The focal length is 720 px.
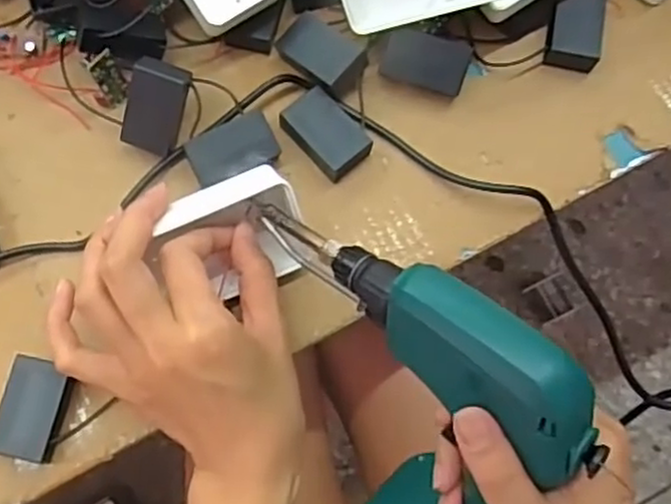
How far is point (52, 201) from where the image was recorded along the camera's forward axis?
0.40 meters

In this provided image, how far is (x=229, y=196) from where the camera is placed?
0.35 m

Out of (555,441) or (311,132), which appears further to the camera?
(311,132)

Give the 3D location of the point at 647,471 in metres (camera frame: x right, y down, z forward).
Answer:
(0.446, 0.313, 1.099)

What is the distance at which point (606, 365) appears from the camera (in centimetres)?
110.8

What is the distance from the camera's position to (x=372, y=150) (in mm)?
414

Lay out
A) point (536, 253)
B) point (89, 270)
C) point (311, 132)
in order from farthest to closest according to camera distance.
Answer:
point (536, 253), point (311, 132), point (89, 270)

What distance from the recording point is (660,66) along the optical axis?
0.44 m

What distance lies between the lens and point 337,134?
1.315 ft

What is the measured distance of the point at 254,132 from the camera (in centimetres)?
39.7

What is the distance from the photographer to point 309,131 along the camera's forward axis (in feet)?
1.30

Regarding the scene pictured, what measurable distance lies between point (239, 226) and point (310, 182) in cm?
6.3

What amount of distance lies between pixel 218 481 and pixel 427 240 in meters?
0.17

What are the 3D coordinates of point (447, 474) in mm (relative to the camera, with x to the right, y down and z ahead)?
(51, 102, 347)

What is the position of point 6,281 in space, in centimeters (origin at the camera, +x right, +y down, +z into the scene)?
(-17.9, 1.6, 38.3)

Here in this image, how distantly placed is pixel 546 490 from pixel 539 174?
18.0cm

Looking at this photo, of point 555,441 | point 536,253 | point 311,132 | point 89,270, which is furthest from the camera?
point 536,253

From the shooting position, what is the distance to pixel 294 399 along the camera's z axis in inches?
13.89

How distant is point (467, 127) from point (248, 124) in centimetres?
12.7

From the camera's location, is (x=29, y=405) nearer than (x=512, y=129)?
Yes

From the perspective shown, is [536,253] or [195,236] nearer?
[195,236]

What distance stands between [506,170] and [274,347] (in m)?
0.17

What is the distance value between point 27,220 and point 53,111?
2.69 inches
